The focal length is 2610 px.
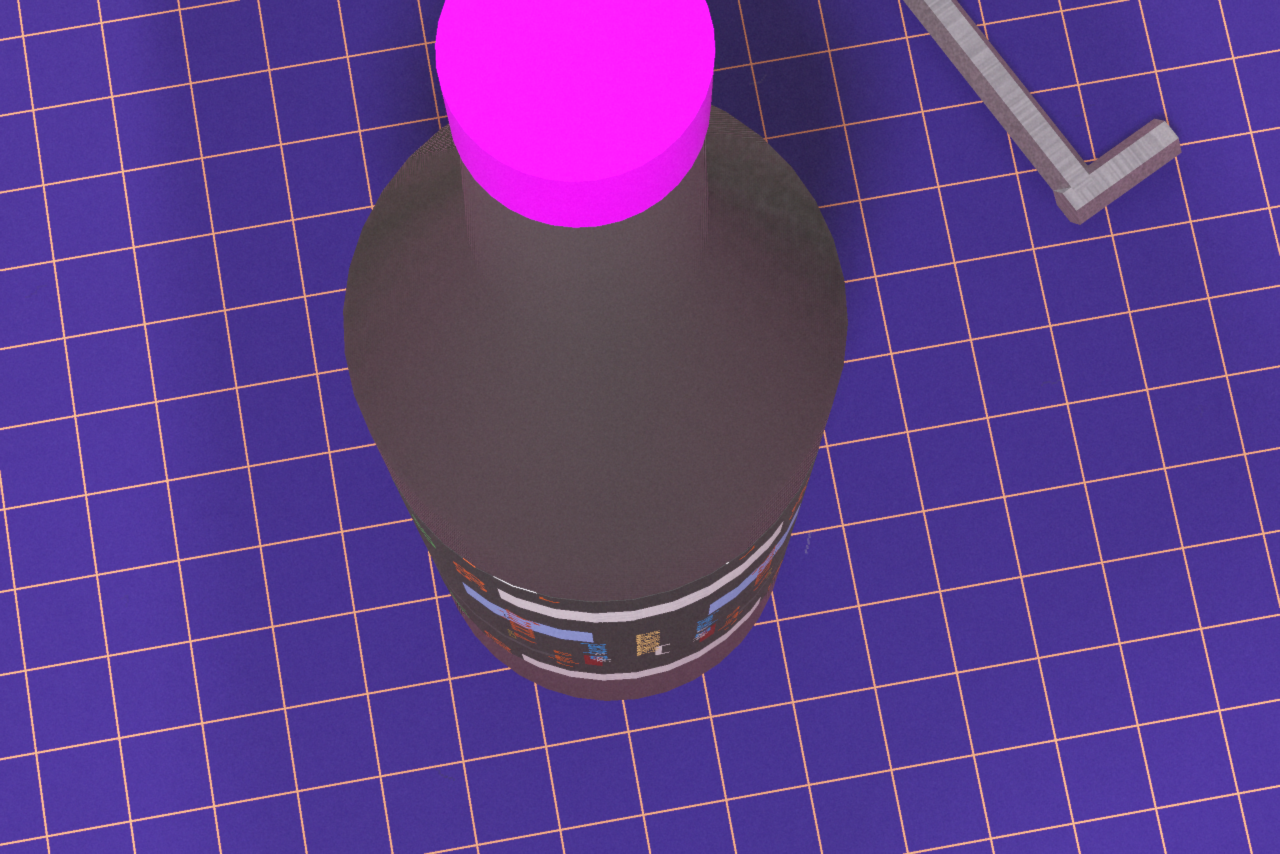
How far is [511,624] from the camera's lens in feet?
1.56

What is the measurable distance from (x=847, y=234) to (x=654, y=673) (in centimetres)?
12.0

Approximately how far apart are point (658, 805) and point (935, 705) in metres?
0.06

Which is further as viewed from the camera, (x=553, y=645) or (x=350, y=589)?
(x=350, y=589)

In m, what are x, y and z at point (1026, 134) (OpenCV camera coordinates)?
(0.087, -0.066, 0.584)

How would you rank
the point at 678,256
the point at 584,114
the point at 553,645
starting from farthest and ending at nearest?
1. the point at 553,645
2. the point at 678,256
3. the point at 584,114

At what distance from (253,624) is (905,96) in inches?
7.44

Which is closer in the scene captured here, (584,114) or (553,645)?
(584,114)

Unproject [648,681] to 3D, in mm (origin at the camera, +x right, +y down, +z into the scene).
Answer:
(2, 53, 538)

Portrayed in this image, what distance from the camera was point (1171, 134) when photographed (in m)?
0.58

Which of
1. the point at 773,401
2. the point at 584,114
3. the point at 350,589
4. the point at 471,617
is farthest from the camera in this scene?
the point at 350,589

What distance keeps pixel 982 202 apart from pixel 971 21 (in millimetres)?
42

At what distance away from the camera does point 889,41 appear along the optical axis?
0.60 m

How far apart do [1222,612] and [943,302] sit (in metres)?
0.09

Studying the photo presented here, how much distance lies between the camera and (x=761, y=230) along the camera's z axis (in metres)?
0.36

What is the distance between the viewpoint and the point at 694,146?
28.9cm

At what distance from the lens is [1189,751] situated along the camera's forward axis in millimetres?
563

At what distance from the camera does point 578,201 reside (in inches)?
11.16

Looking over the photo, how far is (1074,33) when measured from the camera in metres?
0.60

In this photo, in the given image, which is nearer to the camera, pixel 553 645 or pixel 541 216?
pixel 541 216

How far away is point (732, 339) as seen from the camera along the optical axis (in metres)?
0.35

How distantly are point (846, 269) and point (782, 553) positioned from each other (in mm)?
105

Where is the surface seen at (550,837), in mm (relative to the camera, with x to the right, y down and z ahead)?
(-19, 88, 560)
